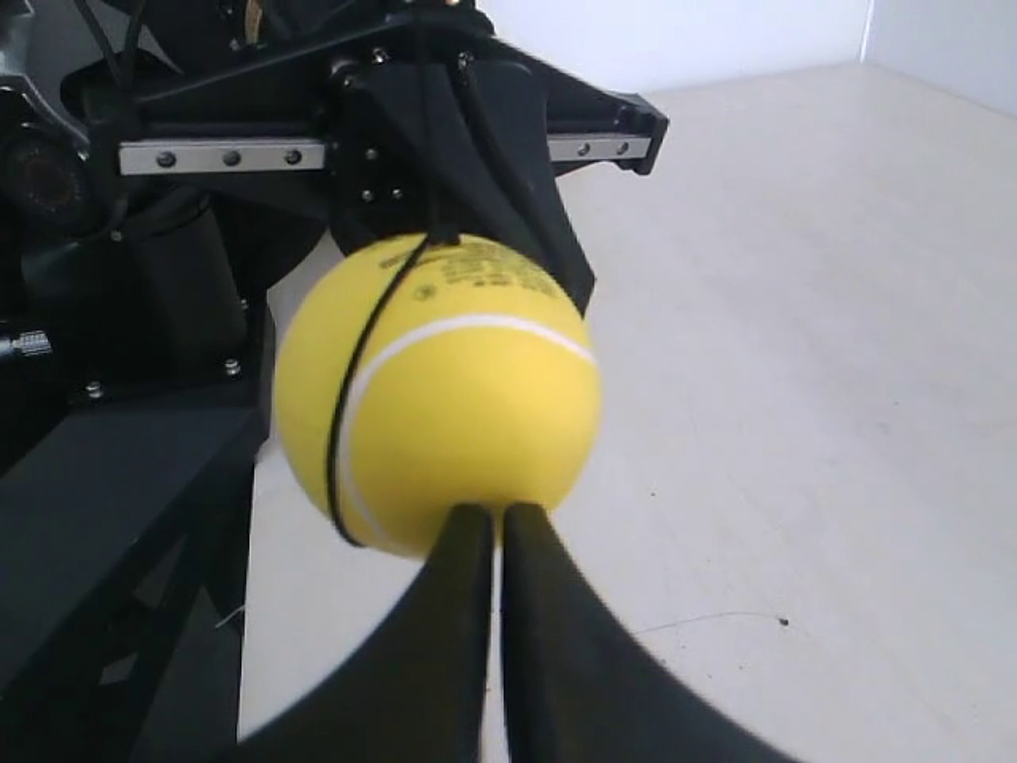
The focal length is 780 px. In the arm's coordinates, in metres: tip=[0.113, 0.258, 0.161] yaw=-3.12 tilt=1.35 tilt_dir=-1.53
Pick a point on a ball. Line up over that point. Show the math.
Ball: pixel (437, 399)
Where the gripper would land: (502, 555)
Error right in the image ≈ -0.009 m
Error up in the image ≈ 0.009 m
Image right, in the arm's axes = (cos(yaw), sin(yaw)) = (cos(-3.12), sin(-3.12)) = (-1.000, -0.022)
Image up, in the arm's axes = (-sin(yaw), cos(yaw)) = (0.022, -1.000)
Move = error right × image right + error up × image up = -0.009 × (-1.000, -0.022) + 0.009 × (0.022, -1.000) = (0.009, -0.009) m
New position = tip + move = (0.113, 0.258) + (0.009, -0.009) = (0.122, 0.249) m
Length of the move = √(0.009² + (-0.009)²) = 0.013 m
Lined up before the move (within 0.02 m)? 0.013 < 0.02, so yes
